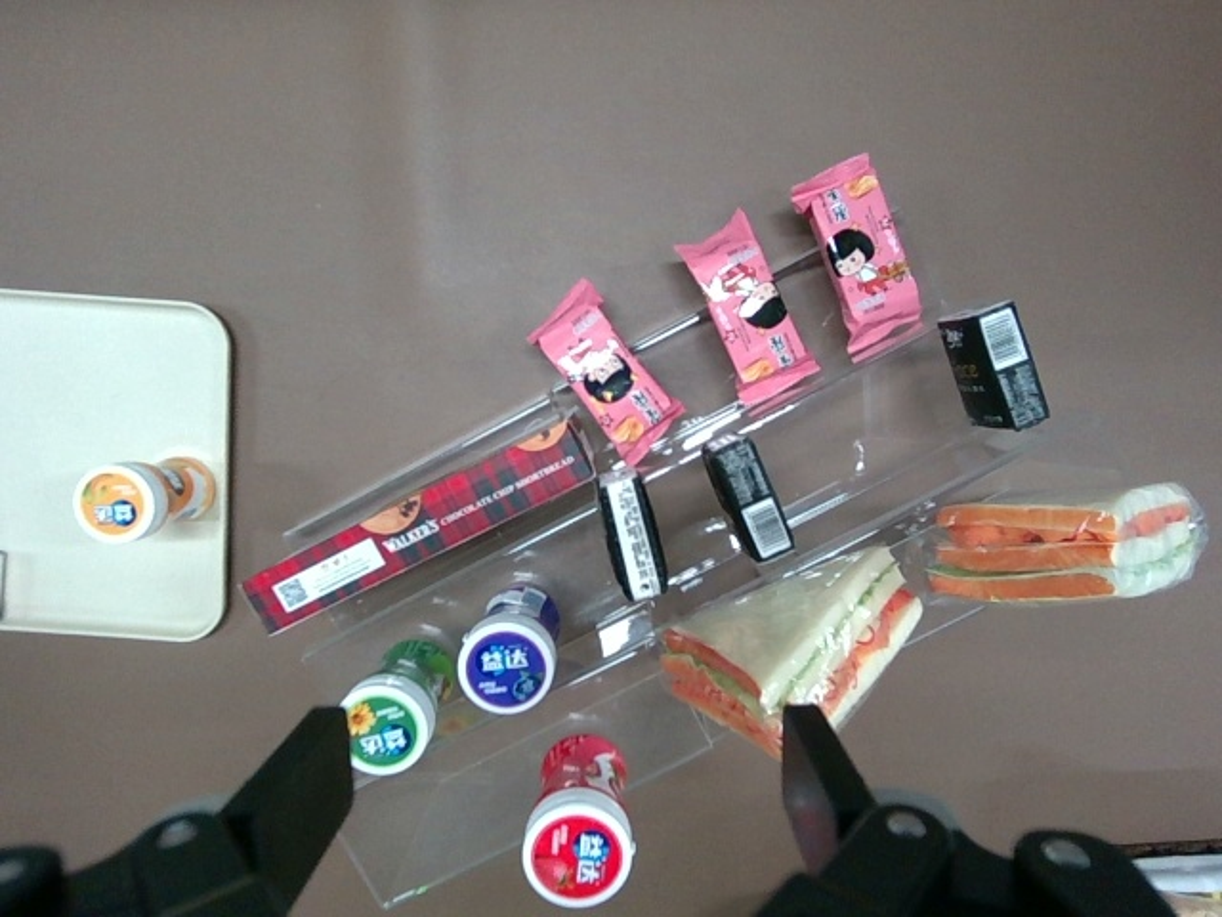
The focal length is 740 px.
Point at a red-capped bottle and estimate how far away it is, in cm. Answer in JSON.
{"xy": [579, 843], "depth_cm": 36.5}
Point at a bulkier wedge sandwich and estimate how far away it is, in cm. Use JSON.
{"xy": [795, 642], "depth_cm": 35.8}
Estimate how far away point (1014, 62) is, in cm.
55.1
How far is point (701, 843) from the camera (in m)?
0.61
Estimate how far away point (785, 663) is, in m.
0.35
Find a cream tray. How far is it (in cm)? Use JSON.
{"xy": [98, 383], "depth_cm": 56.5}
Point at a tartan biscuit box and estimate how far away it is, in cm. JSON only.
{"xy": [430, 533], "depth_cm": 46.9}
